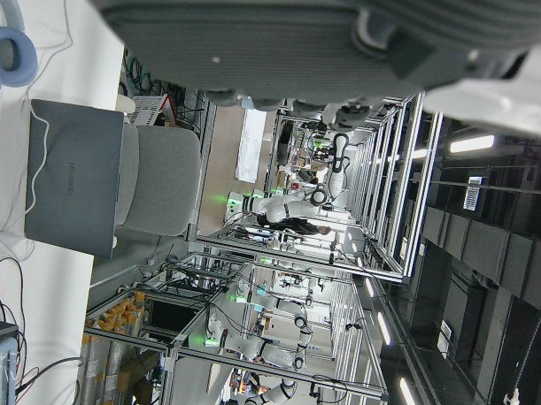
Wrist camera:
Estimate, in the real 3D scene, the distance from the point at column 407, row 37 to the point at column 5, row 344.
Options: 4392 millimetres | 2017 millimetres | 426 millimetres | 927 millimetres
927 millimetres
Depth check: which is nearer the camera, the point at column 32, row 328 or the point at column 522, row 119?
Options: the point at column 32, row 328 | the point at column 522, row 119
the point at column 522, row 119
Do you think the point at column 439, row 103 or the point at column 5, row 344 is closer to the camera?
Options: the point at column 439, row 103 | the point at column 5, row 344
the point at column 439, row 103
